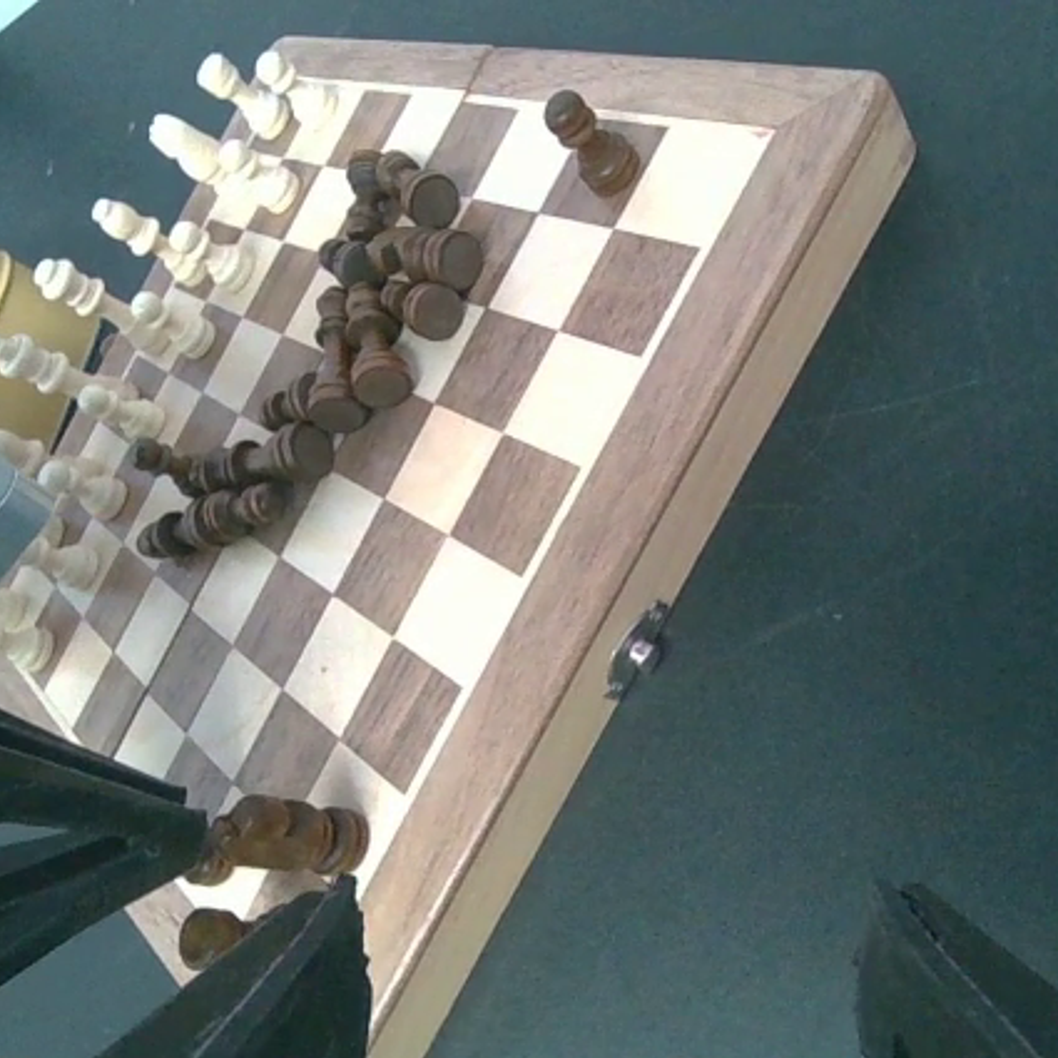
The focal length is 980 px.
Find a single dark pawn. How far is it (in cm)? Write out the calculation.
Position in the image: (588, 140)
Opposite edges: (548, 104), (629, 185)
Size in the image = √((629 − 548)² + (185 − 104)²) = 115 px
True size ≈ 2.9 cm
Depth = focal length × true size / size in the image = 980 × 2.9 / 115 = 24.7 cm
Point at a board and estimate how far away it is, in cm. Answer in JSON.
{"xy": [546, 636], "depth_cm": 23.0}
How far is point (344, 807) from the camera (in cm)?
25.0
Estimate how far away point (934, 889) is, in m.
0.191
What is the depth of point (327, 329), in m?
0.291
